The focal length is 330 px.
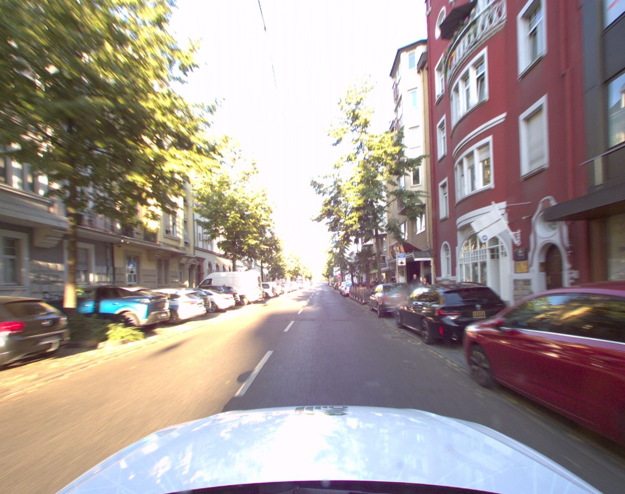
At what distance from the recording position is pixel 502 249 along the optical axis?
13450 millimetres

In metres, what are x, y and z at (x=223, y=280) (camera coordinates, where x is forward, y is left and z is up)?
(25.10, 6.90, -2.64)

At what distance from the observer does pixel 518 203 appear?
40.6 ft

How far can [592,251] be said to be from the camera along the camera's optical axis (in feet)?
29.5

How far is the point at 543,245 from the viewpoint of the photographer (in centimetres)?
1094

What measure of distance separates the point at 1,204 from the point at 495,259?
64.3 feet

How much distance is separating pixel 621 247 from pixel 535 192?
3.72m

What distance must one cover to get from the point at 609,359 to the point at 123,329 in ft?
34.6

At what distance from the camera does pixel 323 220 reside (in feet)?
70.4

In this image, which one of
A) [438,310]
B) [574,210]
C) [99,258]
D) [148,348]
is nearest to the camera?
[438,310]

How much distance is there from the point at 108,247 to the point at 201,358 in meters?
15.5

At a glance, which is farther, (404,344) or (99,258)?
(99,258)

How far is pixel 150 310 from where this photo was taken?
11047 mm

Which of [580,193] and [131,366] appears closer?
[131,366]

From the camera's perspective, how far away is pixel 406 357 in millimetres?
6636

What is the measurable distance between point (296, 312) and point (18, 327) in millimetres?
12434

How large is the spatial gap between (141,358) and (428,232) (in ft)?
63.6

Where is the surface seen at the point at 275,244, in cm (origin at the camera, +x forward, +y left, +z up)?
(4080, 456, 13)

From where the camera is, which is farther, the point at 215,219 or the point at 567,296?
the point at 215,219

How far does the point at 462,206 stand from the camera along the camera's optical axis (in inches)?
627

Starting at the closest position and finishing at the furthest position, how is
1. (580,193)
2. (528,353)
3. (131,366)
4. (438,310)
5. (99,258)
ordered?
(528,353)
(131,366)
(438,310)
(580,193)
(99,258)

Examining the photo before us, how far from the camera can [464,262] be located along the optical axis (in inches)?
663

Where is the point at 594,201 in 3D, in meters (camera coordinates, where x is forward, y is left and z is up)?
(7.37, -6.33, 0.98)
